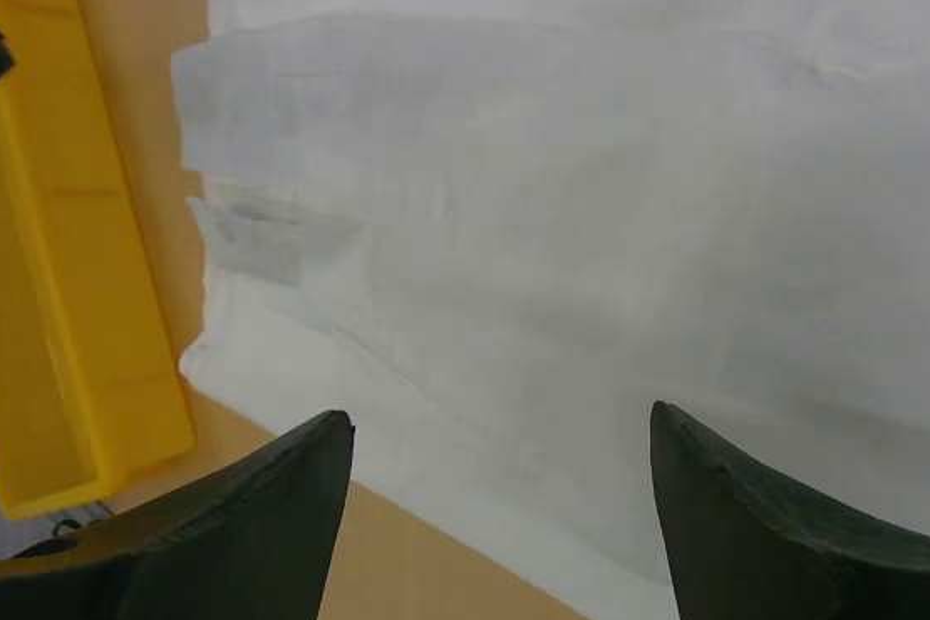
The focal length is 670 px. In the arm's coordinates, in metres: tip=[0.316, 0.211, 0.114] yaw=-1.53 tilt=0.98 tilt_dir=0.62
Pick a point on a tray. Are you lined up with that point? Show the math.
Tray: at (67, 263)
Where the gripper would land if it went straight down: (664, 374)
Gap right in the picture ≈ -0.358 m
Gap up in the picture ≈ 0.039 m
Picture right, in the arm's axes = (cos(yaw), sin(yaw)) = (cos(-1.53), sin(-1.53)) = (0.041, -0.999)
Picture up, in the arm's axes = (-sin(yaw), cos(yaw)) = (0.999, 0.041)
Move = gap right × picture right + gap up × picture up = -0.358 × (0.041, -0.999) + 0.039 × (0.999, 0.041) = (0.024, 0.359) m
Target = tip + move = (0.316, 0.211) + (0.024, 0.359) = (0.340, 0.570) m
Length of the move = √(0.024² + 0.359²) = 0.360 m
Lined up (within 0.02 m)? 0.360 ≥ 0.02, so no
